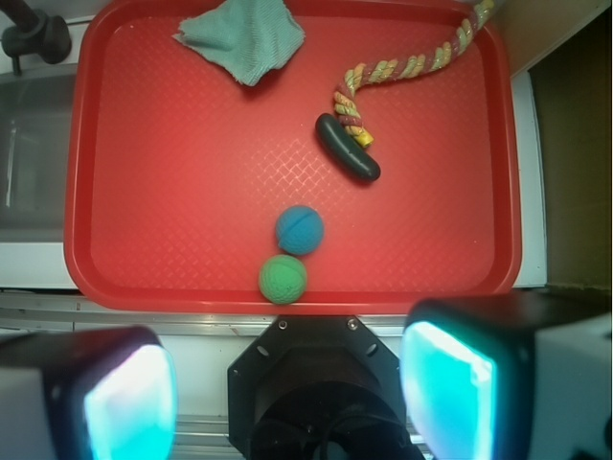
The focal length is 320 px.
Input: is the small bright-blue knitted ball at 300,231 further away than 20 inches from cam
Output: No
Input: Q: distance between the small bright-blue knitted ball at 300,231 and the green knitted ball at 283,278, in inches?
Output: ~1.5 inches
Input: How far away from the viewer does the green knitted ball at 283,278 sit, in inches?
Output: ~9.7 inches
